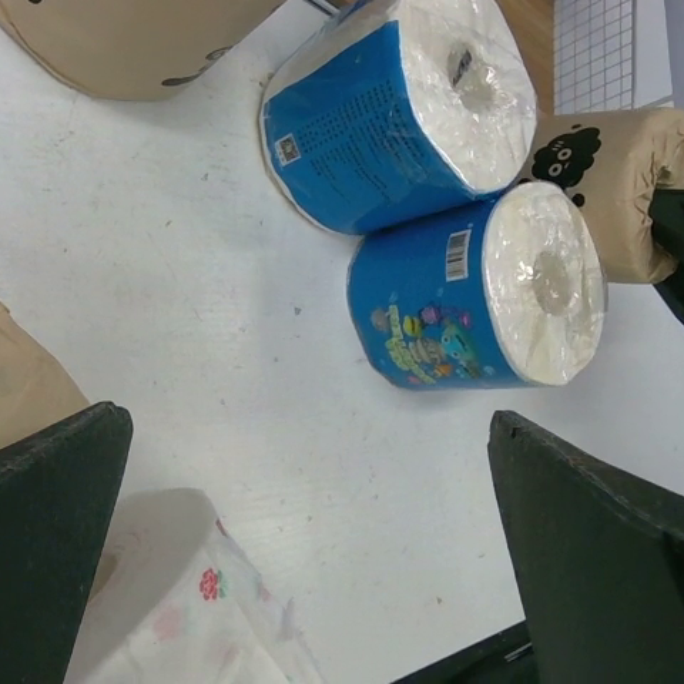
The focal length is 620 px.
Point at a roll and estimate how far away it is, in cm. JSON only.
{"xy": [399, 100], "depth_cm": 26.6}
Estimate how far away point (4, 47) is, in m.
0.26
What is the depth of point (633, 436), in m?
0.59
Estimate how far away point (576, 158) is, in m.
0.37
